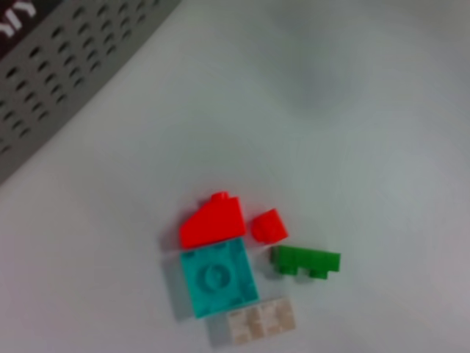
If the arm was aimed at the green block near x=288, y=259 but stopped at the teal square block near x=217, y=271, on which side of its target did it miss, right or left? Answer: Left.
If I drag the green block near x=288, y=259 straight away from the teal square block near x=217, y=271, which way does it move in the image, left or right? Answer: Right.
